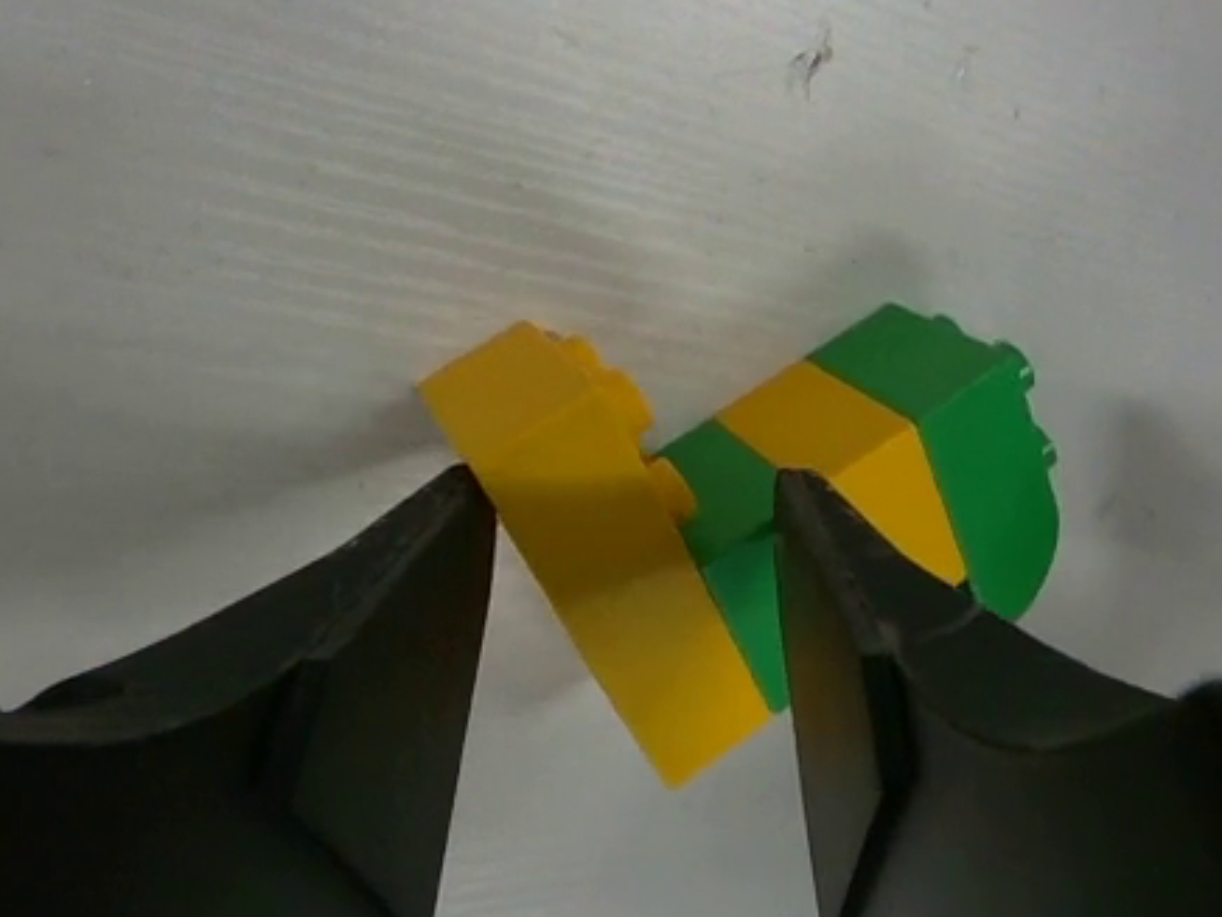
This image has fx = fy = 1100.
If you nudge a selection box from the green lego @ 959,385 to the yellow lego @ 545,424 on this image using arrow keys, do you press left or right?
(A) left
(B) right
A
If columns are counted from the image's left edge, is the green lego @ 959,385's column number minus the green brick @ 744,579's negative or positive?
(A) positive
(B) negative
A
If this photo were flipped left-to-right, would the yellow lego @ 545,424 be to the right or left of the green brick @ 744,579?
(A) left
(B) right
B
